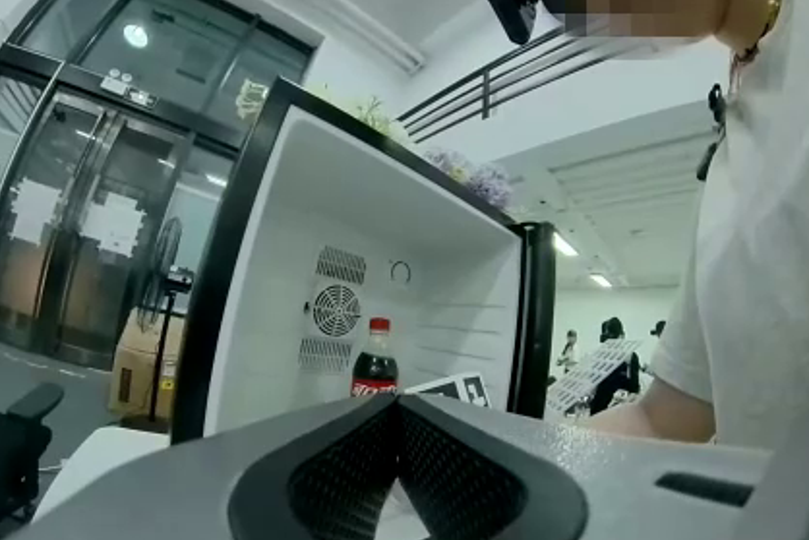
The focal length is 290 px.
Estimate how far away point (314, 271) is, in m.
0.45
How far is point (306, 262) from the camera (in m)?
0.44
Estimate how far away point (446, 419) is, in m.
0.09
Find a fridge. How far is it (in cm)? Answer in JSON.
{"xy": [335, 229], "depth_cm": 46.1}
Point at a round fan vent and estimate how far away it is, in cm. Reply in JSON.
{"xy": [335, 308], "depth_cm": 44.8}
